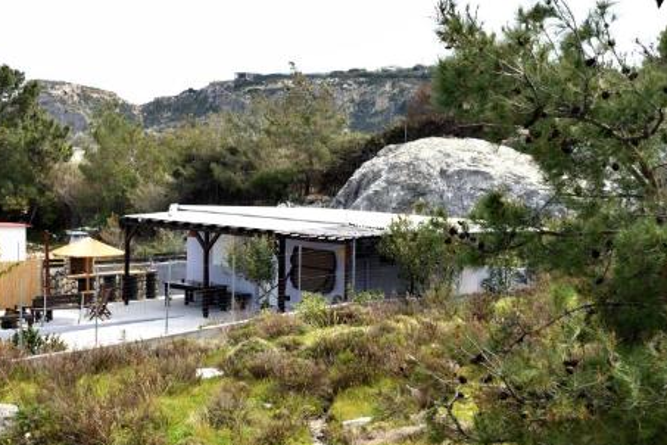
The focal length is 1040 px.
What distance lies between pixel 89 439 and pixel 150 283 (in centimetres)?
1592

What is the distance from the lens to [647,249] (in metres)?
6.21

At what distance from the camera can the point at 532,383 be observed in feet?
21.4

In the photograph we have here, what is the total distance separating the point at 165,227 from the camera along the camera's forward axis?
29.2 m

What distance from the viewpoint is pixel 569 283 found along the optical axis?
724cm

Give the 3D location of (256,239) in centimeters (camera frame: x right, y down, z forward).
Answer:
(-199, 44, 2677)

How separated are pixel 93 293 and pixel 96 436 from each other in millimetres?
13376

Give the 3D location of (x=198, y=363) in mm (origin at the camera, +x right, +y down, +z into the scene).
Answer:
(-2409, 2500, 18306)

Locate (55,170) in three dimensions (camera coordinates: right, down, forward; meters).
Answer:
(-12.56, -2.38, 46.06)

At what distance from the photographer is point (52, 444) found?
14731mm

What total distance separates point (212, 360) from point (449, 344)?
12.2 meters

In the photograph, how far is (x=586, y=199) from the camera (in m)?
7.26

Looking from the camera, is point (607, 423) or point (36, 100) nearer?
point (607, 423)

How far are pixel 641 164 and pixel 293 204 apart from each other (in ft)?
120

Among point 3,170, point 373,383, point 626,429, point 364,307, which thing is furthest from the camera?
point 3,170

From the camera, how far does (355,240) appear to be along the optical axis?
25.3 meters

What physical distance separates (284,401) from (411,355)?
2356 mm

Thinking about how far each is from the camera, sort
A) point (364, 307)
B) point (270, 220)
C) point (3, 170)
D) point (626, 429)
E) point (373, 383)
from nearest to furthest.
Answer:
1. point (626, 429)
2. point (373, 383)
3. point (364, 307)
4. point (270, 220)
5. point (3, 170)

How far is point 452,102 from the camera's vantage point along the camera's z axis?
7444mm

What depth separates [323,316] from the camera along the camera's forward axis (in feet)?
70.3

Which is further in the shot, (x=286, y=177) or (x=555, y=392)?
(x=286, y=177)

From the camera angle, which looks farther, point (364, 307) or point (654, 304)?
point (364, 307)

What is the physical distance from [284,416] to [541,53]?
9.10 meters
